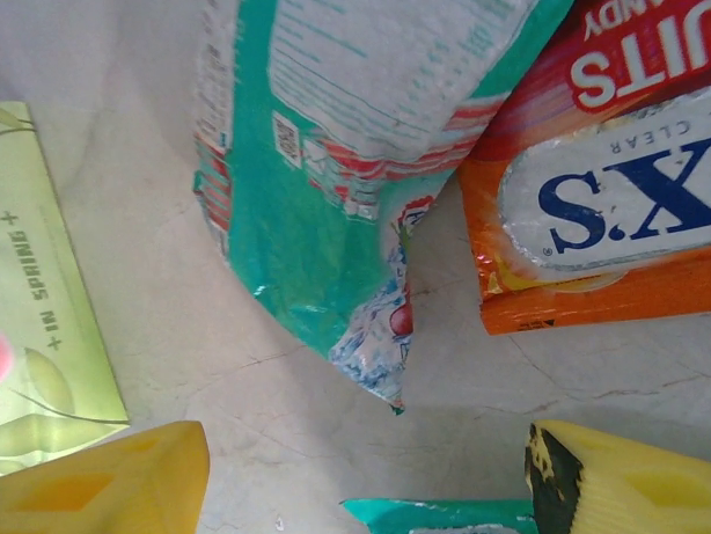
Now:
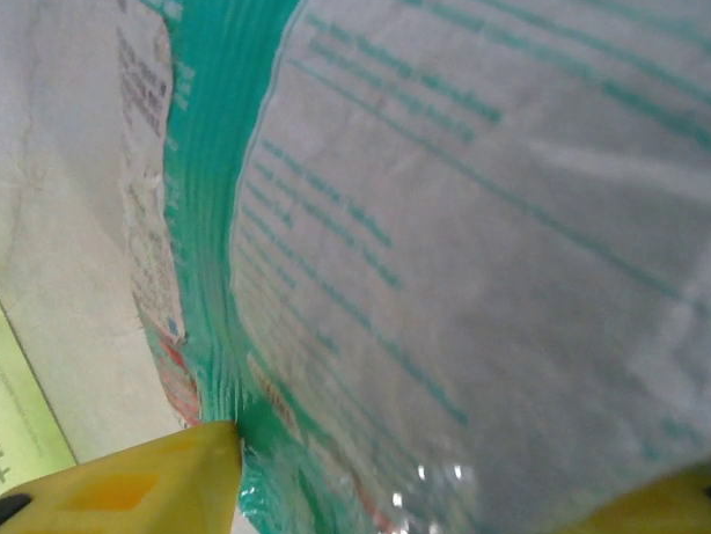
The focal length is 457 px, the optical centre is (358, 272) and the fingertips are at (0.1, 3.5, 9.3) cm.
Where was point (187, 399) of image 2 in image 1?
[223, 204]
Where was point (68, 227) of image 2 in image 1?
[133, 138]
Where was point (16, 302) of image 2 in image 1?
[77, 213]
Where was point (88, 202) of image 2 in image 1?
[153, 115]
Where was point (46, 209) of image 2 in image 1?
[117, 126]
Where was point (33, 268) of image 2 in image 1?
[97, 179]
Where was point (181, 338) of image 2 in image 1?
[227, 148]
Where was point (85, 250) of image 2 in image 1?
[144, 156]
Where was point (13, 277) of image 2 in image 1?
[78, 191]
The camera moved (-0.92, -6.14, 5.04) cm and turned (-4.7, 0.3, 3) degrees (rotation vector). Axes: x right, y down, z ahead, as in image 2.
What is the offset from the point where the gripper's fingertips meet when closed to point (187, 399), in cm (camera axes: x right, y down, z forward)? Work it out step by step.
In image 1: (223, 204)
Lens distortion: small
With the camera's turn undone = (223, 204) rotated by (4.7, -0.3, -3) degrees = (214, 172)
Parallax in y = 172 - 399 = -227 px
Pixels from centre = 172 - 272 = -100 px
Depth = (focal length * move down - pixels from centre * move ahead) / parallax = (457 * (-6.14) - (-100) * 5.04) / (-227) = (-2805.98 - (-504)) / (-227) = -2301.98 / (-227) = 10.1 cm
Right of the camera = (x - centre x) * depth / focal length = (187 - 358) * 10.1 / 457 = -3.8 cm
Down from the camera = (y - centre y) * depth / focal length = (399 - 272) * 10.1 / 457 = 2.8 cm
Offset = (right, down, depth) - fingertips = (-3.8, 2.8, 10.1) - (0.1, 3.5, 9.3) = (-3.9, -0.7, 0.8) cm
Between the fingers? maybe
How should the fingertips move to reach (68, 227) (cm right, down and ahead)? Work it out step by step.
In image 1: (133, 138)
Lens distortion: small
With the camera's turn undone = (133, 138) rotated by (4.7, -0.3, -3) degrees = (116, 108)
Parallax in y = 108 - 227 = -119 px
Pixels from centre = 108 - 272 = -164 px
Depth = (focal length * move down - pixels from centre * move ahead) / parallax = (457 * (-6.14) - (-164) * 5.04) / (-119) = (-2805.98 - (-826.56)) / (-119) = -1979.42 / (-119) = 16.6 cm
Right of the camera = (x - centre x) * depth / focal length = (68 - 358) * 16.6 / 457 = -10.5 cm
Down from the camera = (y - centre y) * depth / focal length = (227 - 272) * 16.6 / 457 = -1.6 cm
Offset = (right, down, depth) - fingertips = (-10.5, -1.6, 16.6) - (0.1, 3.5, 9.3) = (-10.6, -5.1, 7.3) cm
Between the fingers? no
